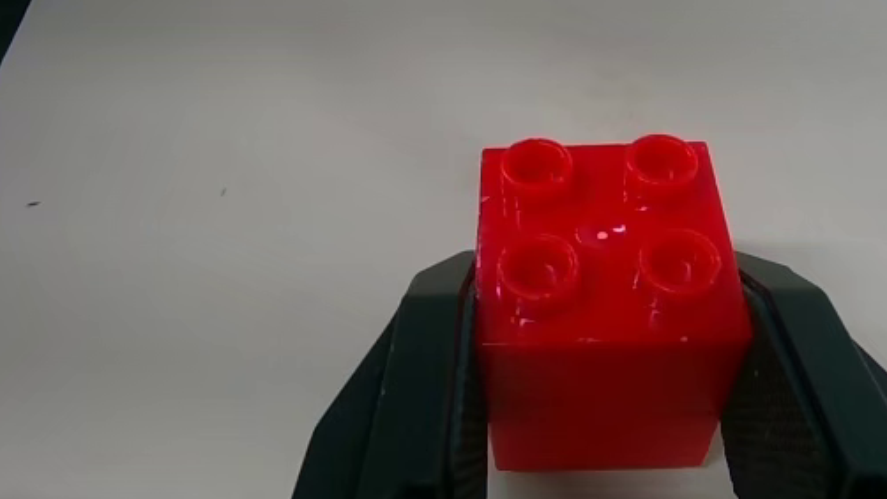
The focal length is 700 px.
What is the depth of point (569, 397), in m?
0.081
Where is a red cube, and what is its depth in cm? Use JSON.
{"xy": [615, 324], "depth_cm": 7.4}
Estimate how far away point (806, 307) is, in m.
0.074
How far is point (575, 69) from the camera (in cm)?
14.2
